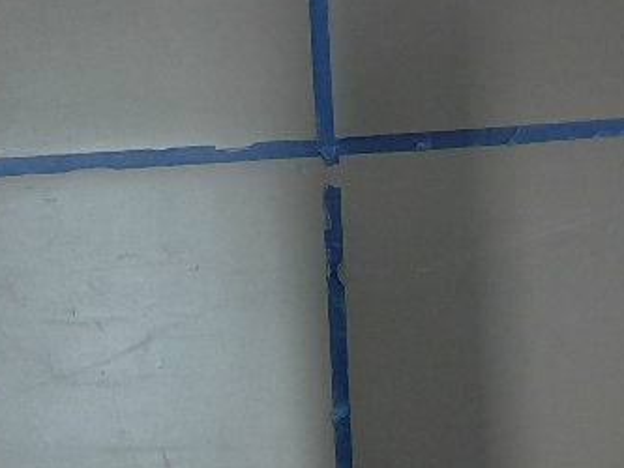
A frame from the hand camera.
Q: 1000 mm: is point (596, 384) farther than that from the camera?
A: no
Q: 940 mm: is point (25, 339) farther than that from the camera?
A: no
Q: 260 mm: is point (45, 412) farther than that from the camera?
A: yes
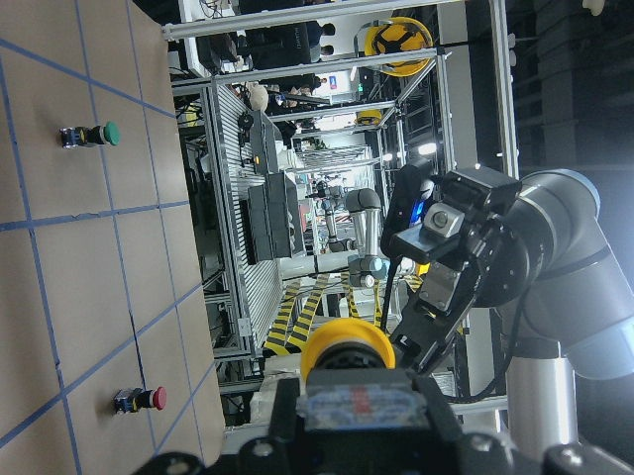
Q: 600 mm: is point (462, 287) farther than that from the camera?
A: no
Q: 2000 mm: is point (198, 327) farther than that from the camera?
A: no
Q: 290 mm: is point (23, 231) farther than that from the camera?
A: yes
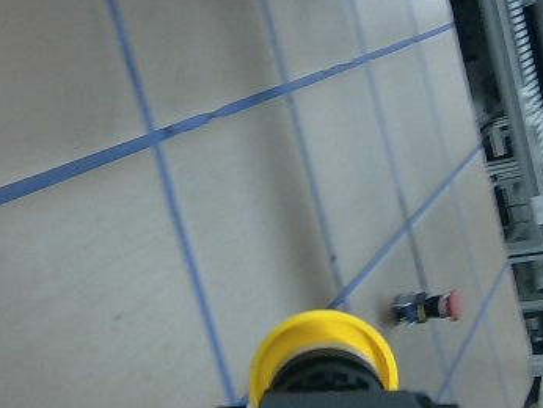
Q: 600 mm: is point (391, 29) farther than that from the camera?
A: yes
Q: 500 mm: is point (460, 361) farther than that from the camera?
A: yes
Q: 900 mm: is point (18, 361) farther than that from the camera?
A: no
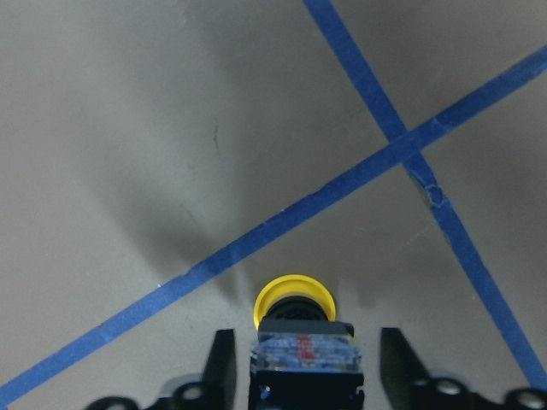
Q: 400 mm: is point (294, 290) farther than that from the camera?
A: no
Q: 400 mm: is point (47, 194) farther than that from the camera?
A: no
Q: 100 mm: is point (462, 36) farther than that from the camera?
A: yes
